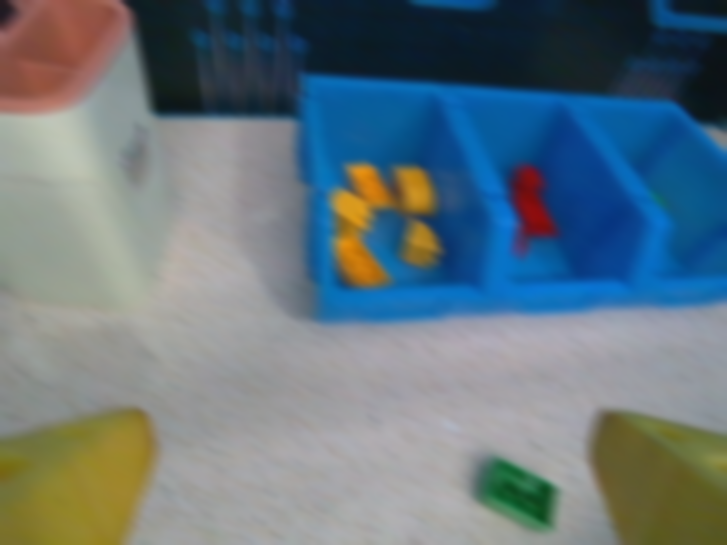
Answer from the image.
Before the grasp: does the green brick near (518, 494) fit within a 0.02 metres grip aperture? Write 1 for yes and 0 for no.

0

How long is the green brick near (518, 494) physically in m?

0.052

